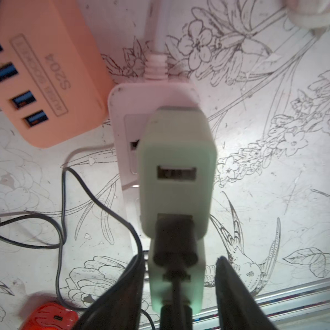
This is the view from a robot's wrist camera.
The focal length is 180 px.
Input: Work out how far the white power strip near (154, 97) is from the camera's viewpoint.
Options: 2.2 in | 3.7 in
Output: 3.7 in
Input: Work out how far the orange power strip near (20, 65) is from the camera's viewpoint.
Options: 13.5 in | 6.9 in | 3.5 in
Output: 3.5 in
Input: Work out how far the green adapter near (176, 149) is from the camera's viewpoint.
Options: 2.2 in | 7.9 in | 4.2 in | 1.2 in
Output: 2.2 in
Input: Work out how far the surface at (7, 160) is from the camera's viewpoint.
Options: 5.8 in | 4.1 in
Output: 5.8 in
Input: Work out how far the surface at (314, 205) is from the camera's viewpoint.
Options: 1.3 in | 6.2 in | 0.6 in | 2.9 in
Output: 6.2 in
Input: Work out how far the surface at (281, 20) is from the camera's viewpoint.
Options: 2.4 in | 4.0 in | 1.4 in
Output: 4.0 in
